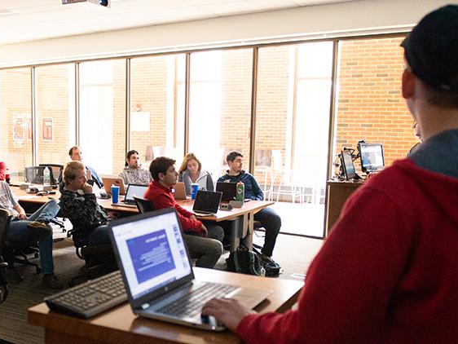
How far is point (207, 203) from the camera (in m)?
4.77
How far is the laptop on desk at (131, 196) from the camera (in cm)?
538.3
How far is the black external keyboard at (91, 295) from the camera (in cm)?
154.4
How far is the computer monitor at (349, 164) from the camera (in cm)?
609.8
